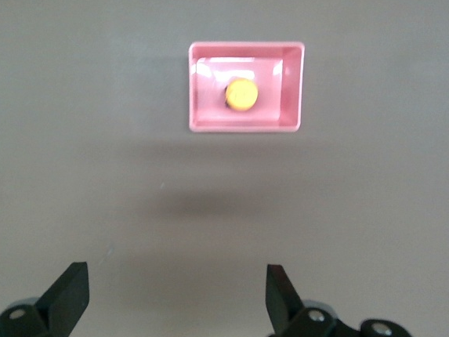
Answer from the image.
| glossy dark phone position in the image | not in this picture |
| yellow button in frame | yes |
